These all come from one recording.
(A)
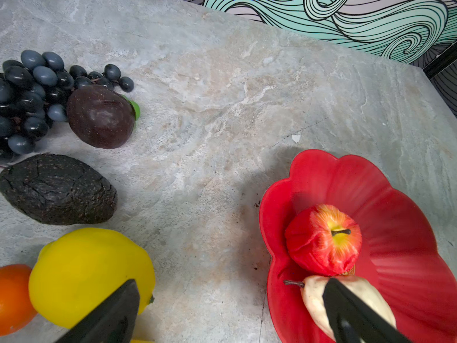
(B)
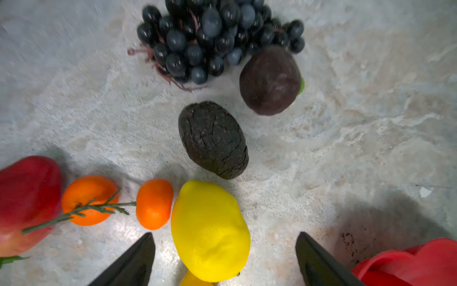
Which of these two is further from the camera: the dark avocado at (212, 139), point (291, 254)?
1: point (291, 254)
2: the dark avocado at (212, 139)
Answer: 1
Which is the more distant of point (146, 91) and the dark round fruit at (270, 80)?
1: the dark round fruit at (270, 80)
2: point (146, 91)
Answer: 2
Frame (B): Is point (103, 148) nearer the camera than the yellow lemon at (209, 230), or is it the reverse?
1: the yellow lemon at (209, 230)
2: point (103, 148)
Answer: 1
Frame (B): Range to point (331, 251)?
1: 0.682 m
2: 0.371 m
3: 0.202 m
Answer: 3
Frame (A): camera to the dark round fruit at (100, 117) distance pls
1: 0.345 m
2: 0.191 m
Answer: 2
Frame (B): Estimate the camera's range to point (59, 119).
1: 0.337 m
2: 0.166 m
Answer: 2
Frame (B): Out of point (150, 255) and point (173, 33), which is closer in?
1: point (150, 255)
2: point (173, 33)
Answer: 1
